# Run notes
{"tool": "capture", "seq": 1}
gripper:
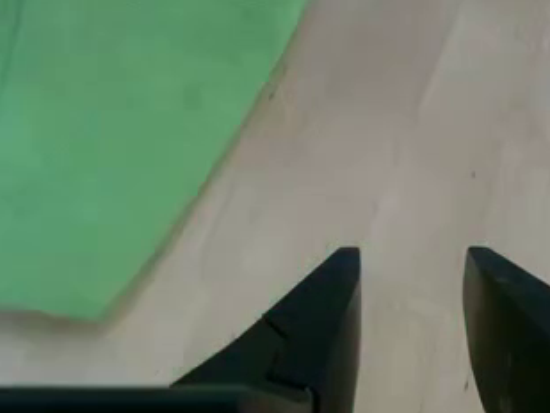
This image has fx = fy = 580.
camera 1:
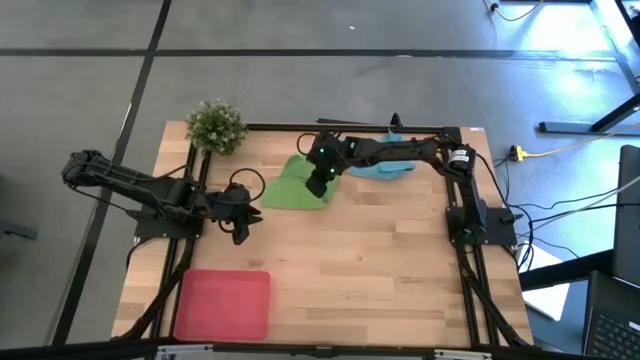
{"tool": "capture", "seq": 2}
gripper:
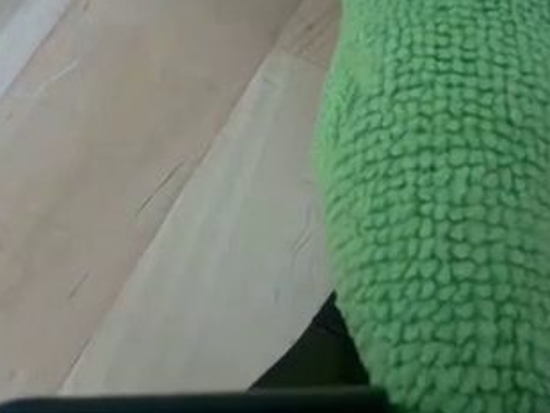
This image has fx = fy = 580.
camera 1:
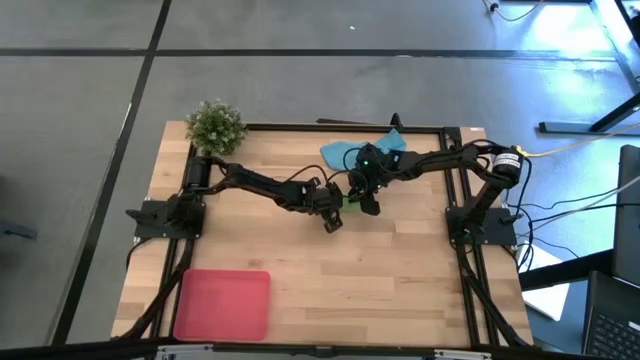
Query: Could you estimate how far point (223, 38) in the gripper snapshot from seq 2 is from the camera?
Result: 11.8 cm
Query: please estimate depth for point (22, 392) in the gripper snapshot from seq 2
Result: 11.1 cm
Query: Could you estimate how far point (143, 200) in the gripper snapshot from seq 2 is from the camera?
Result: 11.4 cm
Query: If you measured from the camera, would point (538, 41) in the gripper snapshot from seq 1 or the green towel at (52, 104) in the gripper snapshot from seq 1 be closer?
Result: the green towel at (52, 104) in the gripper snapshot from seq 1
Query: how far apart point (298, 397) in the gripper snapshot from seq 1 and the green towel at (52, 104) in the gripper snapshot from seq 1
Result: 22.5 cm
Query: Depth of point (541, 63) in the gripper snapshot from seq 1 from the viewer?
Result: 29.3 cm
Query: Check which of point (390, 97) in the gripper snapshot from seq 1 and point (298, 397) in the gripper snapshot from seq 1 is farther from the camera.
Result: point (390, 97) in the gripper snapshot from seq 1
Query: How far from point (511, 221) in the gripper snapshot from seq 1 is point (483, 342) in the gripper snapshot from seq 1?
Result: 18.3 cm
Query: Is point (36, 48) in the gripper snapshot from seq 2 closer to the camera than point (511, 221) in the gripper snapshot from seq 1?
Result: yep
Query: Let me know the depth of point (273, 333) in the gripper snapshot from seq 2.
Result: 10.5 cm
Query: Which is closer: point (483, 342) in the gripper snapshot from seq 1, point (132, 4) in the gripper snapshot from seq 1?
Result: point (483, 342) in the gripper snapshot from seq 1
